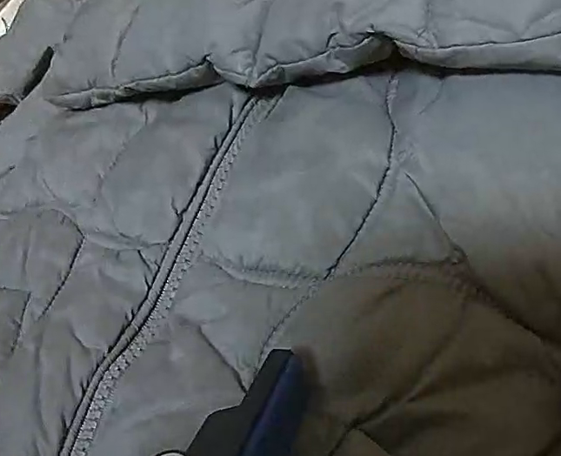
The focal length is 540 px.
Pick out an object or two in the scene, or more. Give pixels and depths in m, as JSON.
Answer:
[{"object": "grey quilted hooded jacket", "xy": [531, 161], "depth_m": 0.119}]

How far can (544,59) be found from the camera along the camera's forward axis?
12.9 centimetres

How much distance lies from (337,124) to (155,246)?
0.234 feet

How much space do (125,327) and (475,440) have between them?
0.356 ft

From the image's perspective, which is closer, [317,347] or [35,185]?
[317,347]

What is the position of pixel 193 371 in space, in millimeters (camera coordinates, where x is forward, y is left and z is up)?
(136, 24, -37)

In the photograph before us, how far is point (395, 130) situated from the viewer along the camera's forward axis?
0.491 ft

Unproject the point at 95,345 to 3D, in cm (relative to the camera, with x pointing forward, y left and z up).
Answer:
(16.1, 6.1, -3.6)

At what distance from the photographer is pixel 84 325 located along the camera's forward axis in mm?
169

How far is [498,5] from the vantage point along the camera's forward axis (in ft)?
0.44

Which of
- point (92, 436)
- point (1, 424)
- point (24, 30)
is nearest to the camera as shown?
point (92, 436)

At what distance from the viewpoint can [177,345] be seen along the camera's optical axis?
0.14 meters

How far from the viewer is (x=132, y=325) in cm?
15.8

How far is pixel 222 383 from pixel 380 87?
100mm

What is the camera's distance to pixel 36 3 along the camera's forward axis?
372 millimetres

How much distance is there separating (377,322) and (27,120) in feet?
0.89

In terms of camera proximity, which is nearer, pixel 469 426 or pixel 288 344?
pixel 469 426

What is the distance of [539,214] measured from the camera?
0.362ft
